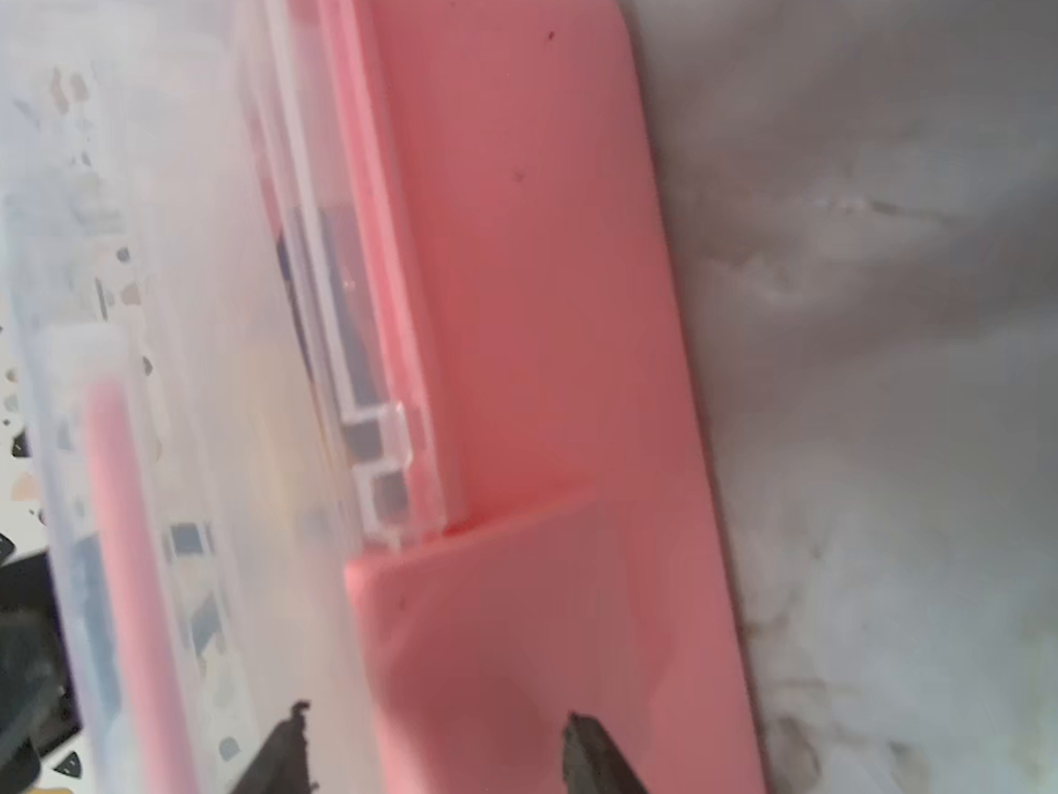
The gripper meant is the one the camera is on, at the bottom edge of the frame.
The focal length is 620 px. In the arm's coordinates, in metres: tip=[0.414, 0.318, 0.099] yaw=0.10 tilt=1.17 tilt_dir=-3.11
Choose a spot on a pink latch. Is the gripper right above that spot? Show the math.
Pink latch: pixel (484, 664)
Spot straight below the gripper: (447, 753)
Error right in the image: about -0.007 m, after correcting for the viewing angle (in raw pixels, the point is right of the landing spot)
Error up in the image: about 0.007 m
Image right, in the arm's axes = (cos(yaw), sin(yaw)) = (cos(0.10), sin(0.10)) = (0.995, 0.100)
Image up, in the arm's axes = (-sin(yaw), cos(yaw)) = (-0.100, 0.995)
Move = error right * image right + error up * image up = -0.007 * (0.995, 0.100) + 0.007 * (-0.100, 0.995) = (-0.008, 0.006) m
Target = tip + move = (0.414, 0.318) + (-0.008, 0.006) = (0.406, 0.324) m
Distance to move = sqrt((-0.008)^2 + 0.006^2) = 0.010 m
Lined up (within 0.02 m)? 0.010 < 0.02, so yes
